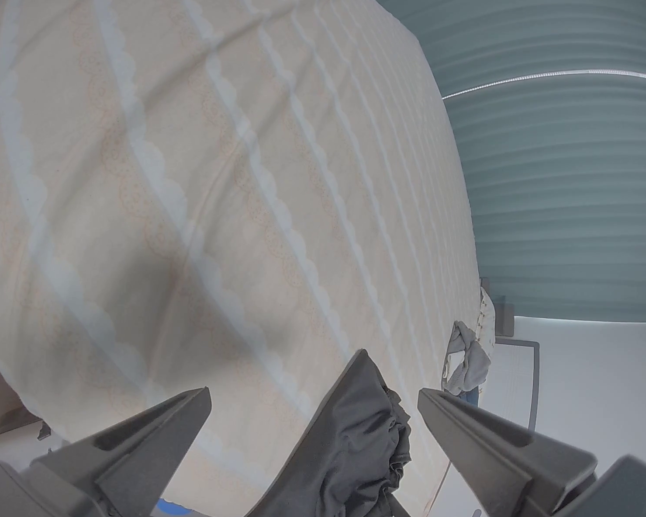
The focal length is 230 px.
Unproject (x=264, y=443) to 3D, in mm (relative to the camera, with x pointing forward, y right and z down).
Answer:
(147, -48, 152)

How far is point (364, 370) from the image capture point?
23.7 cm

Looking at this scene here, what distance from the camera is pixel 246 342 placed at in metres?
0.149

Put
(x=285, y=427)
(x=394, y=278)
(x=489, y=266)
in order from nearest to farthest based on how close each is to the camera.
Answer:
(x=285, y=427)
(x=394, y=278)
(x=489, y=266)

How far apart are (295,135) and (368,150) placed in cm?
13.4

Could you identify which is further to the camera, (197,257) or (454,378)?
(454,378)

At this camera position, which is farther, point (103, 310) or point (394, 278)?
point (394, 278)

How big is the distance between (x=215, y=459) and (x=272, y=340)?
103 mm

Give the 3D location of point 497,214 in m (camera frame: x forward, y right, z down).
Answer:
(1.304, 1.162, -0.318)

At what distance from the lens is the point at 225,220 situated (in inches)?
5.73

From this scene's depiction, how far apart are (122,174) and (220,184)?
0.207 feet

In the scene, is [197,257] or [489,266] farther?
[489,266]

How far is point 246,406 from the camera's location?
141mm

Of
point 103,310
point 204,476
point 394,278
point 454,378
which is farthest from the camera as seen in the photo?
point 454,378

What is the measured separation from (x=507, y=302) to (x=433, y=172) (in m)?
1.735

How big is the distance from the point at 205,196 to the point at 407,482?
2.555 feet

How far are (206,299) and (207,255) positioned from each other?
2.8 cm

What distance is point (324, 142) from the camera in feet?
0.750

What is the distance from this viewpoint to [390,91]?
38.8 centimetres

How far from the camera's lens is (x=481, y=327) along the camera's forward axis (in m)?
1.120

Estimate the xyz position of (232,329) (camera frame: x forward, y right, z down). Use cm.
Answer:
(14.2, -6.2, 4.7)

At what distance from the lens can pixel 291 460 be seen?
0.523 feet

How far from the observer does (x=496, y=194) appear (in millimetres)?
1242
